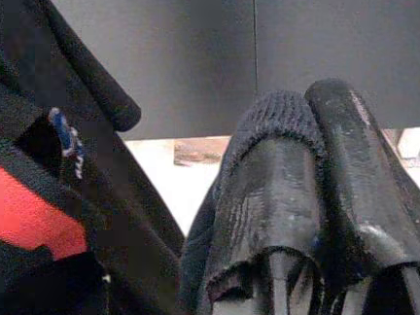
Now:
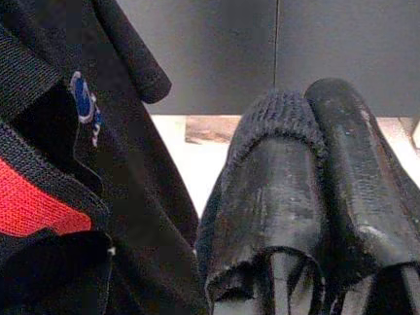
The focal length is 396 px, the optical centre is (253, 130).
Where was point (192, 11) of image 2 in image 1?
[170, 39]
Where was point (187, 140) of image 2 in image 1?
[176, 163]
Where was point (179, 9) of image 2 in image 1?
[158, 37]
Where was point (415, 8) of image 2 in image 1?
[388, 25]
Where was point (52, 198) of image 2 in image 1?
moved
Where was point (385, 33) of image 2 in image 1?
[361, 50]
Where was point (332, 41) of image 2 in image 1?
[310, 60]
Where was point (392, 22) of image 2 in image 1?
[367, 40]
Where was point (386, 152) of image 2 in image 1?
on the gripper
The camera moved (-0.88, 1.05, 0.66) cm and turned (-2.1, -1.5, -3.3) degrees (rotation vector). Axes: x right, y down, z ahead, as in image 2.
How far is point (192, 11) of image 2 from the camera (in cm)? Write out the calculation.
Same point in image 1: (170, 39)
Lens distortion: small
With the camera's turn undone = (170, 39) rotated by (2.1, 1.5, 3.3) degrees = (186, 20)
Disparity in y = 20 - 11 = 9 px, too small to triangulate
Estimated depth ≈ 57.1 cm
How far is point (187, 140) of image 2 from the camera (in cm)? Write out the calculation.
Same point in image 1: (176, 163)
Lens distortion: small
With the camera's turn undone = (176, 163) rotated by (2.1, 1.5, 3.3) degrees = (186, 144)
Disparity in y = 144 - 140 = 4 px, too small to triangulate
Estimated depth ≈ 96.9 cm
